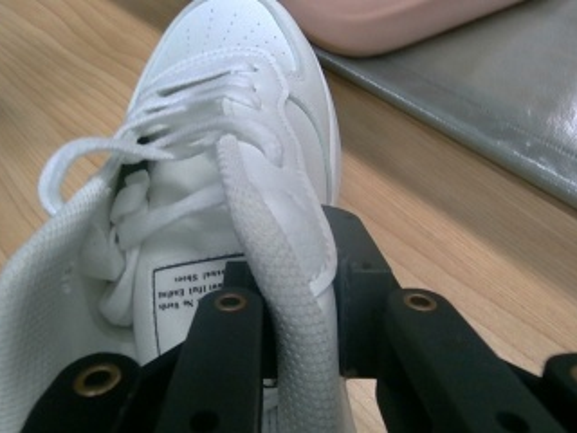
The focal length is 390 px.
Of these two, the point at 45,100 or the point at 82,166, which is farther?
the point at 45,100

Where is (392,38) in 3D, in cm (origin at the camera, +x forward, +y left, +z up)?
(23.8, -6.2, 10.7)

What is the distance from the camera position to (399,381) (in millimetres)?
67

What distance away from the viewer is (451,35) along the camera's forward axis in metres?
0.260

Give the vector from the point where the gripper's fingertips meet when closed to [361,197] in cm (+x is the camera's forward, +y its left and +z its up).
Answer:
(9.4, -3.5, 1.6)

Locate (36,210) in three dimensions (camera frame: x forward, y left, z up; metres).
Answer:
(0.209, 0.139, 0.004)

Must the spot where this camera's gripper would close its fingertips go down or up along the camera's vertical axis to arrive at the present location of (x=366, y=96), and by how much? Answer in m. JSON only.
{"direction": "up", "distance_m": 0.079}

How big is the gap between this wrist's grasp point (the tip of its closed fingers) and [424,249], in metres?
0.102

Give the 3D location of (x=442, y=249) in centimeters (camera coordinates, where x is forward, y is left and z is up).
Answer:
(19.2, -7.4, -1.6)

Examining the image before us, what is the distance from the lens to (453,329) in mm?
66

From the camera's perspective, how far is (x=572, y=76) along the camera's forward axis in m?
0.240

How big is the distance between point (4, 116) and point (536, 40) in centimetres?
34.5

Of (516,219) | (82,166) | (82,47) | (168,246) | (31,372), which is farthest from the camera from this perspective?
(82,47)

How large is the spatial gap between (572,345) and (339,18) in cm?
20.0

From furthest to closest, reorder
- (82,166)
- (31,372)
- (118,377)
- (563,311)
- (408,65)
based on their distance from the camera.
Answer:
1. (408,65)
2. (82,166)
3. (563,311)
4. (31,372)
5. (118,377)

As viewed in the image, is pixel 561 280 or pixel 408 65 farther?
pixel 408 65

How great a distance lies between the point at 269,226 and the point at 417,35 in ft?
0.708

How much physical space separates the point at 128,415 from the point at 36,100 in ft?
0.873

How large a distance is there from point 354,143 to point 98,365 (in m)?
0.189

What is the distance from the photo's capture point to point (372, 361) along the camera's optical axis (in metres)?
0.078

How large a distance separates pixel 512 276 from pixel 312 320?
0.486 ft

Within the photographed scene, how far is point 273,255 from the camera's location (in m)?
0.077

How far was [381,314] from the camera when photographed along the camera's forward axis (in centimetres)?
7.8

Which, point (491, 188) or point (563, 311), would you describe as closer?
point (563, 311)

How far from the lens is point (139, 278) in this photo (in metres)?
0.106

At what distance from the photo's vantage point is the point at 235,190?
8.3cm

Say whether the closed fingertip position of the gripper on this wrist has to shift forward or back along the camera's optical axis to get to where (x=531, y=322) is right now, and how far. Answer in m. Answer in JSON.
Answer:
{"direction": "forward", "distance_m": 0.062}
